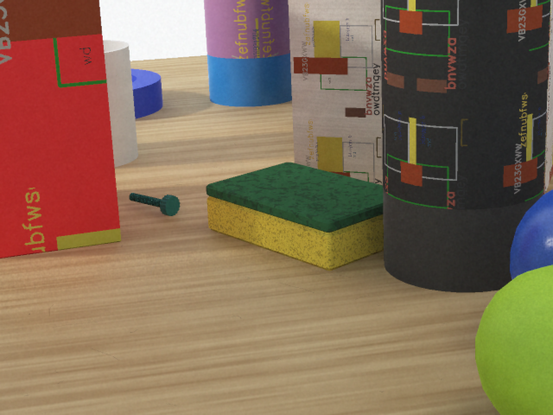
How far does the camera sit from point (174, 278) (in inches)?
20.67

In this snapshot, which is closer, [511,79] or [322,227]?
[511,79]

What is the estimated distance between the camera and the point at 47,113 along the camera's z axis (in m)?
0.548

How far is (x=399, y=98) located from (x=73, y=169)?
18.1 centimetres

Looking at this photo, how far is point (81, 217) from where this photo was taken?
0.569 metres

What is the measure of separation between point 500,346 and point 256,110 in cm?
54.7

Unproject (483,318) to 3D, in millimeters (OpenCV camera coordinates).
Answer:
(70, 38, 365)

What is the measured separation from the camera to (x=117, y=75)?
713mm

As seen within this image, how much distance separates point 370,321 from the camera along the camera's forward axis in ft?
1.533

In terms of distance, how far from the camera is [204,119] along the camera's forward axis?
85.0cm

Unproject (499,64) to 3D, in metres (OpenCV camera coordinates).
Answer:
(0.096, -0.061, 0.462)

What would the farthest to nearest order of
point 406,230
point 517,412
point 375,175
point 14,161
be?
point 375,175, point 14,161, point 406,230, point 517,412

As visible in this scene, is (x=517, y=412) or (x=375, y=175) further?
(x=375, y=175)

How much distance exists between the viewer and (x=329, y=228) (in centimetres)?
51.7

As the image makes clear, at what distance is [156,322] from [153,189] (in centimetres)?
20.6

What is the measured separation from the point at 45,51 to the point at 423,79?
194mm

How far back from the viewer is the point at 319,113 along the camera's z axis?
2.152 feet
